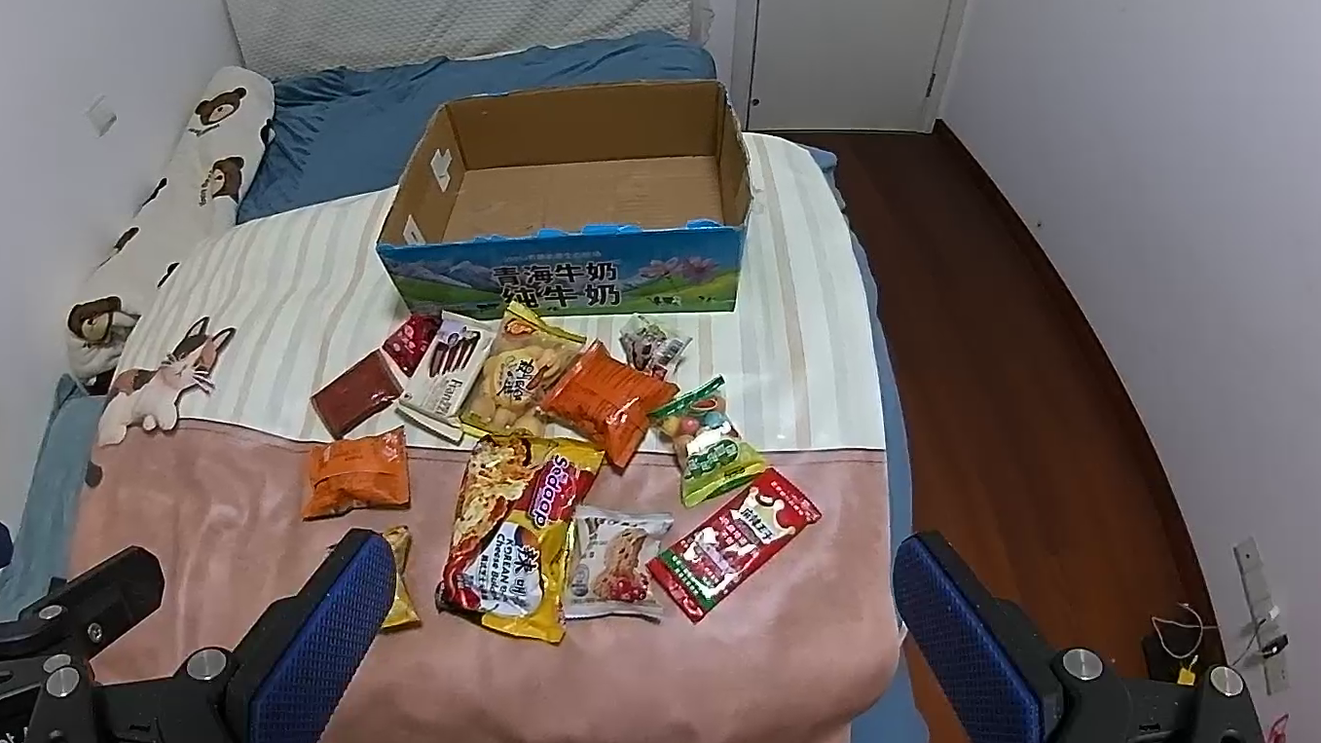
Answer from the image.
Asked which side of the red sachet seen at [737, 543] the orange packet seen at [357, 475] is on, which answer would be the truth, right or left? left
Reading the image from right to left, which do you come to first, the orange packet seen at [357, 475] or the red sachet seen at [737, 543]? the red sachet
